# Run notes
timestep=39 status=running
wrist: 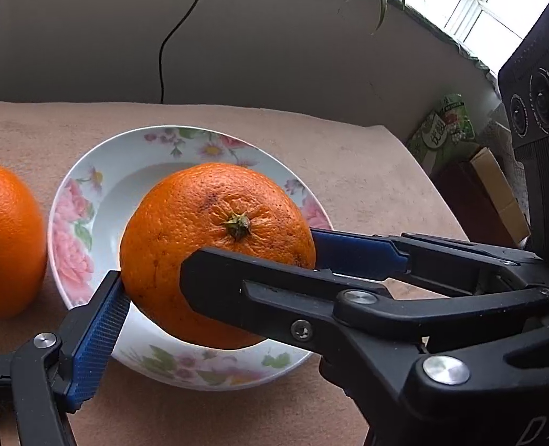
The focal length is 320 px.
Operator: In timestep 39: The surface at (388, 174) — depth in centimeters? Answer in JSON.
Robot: {"value_cm": 38.0}
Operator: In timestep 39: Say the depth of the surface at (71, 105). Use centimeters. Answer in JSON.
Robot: {"value_cm": 23.1}
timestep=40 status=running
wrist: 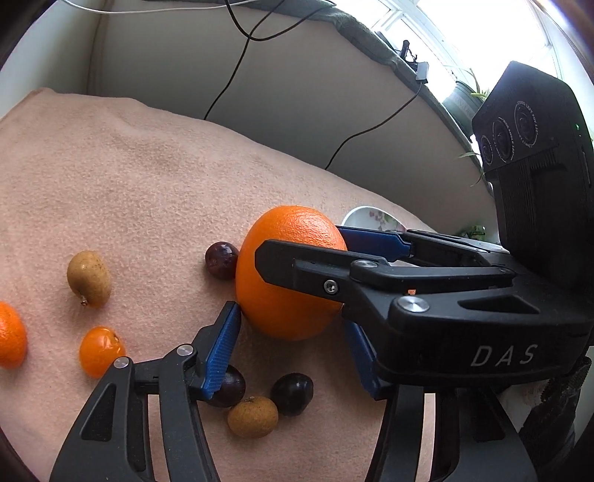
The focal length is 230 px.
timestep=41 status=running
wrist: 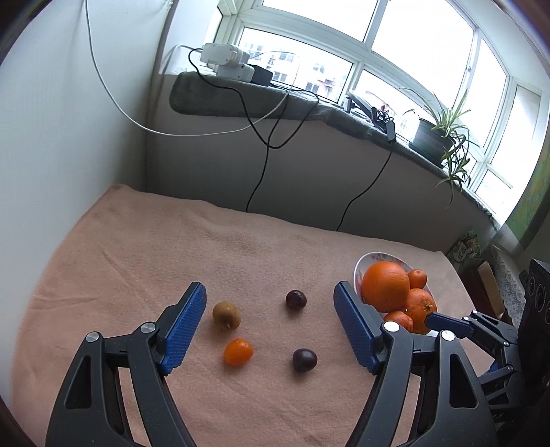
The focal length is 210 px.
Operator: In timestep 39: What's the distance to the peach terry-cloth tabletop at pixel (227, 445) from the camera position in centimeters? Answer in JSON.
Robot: {"value_cm": 13.7}
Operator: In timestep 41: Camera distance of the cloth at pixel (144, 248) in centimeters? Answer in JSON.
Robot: {"value_cm": 23.1}
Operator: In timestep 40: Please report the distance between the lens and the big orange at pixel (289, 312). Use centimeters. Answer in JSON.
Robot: {"value_cm": 10.4}
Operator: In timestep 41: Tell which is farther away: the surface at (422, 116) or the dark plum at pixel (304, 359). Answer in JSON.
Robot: {"value": "surface at (422, 116)"}
